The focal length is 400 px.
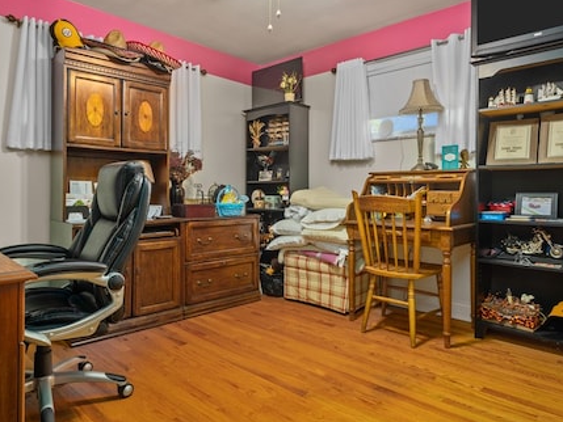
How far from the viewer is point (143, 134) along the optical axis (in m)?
3.30

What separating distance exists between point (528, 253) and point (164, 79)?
3096 mm

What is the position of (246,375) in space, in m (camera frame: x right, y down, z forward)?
(-0.19, 0.90, 2.22)

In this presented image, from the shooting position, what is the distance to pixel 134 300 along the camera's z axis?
296 centimetres

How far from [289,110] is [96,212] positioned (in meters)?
2.41

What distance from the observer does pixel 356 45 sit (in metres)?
3.85

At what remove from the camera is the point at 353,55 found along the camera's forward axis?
152 inches

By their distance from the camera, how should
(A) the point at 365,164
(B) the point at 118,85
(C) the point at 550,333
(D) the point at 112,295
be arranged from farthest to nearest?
(A) the point at 365,164 > (B) the point at 118,85 > (C) the point at 550,333 > (D) the point at 112,295

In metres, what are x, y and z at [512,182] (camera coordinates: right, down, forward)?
(1.68, -0.21, 2.93)

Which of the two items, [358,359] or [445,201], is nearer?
[358,359]

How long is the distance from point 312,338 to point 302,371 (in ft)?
1.70

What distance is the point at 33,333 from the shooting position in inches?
62.2

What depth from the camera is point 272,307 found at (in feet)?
11.7

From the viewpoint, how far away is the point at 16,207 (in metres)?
3.02

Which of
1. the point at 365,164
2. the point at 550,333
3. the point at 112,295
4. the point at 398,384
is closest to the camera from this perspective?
the point at 112,295

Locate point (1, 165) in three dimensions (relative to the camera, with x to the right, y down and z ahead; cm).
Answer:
(-205, -33, 296)

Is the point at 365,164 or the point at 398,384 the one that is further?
the point at 365,164

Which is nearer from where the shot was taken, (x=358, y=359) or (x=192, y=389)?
(x=192, y=389)

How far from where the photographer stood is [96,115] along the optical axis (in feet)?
9.95

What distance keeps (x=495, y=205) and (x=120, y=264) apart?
2.48 meters

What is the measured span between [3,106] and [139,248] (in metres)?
1.44

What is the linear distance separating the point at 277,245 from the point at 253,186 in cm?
100

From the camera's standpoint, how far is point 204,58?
4.15 m
